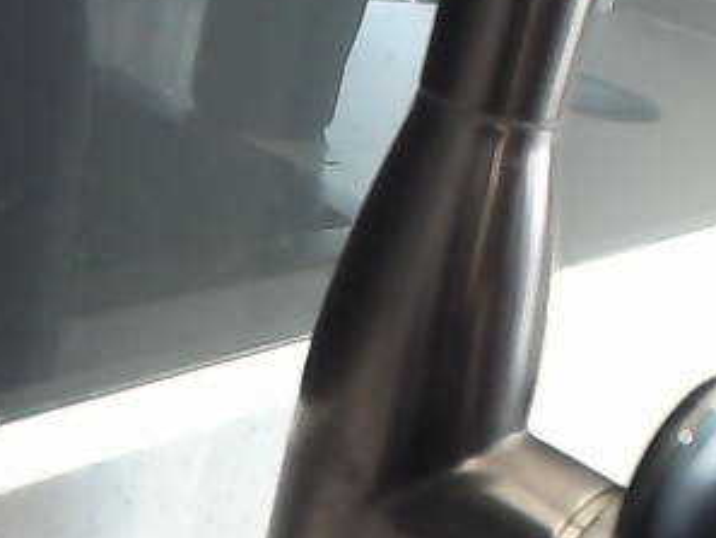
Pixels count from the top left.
The spot at pixel (155, 329) sits 25.9cm from the camera.
The spot at pixel (628, 160) appears at a camera distance of 41.3cm.
The scene depth at the spot at pixel (244, 281) is 27.6cm.
The depth of the spot at pixel (406, 534) is 17.6cm.
Along the camera's viewing axis, the spot at pixel (80, 186) is 22.5cm out.
The estimated distance from the spot at pixel (155, 329) to the spot at pixel (519, 189) is 11.7cm.
The distance between the lens and the spot at pixel (519, 189) is 17.0cm.
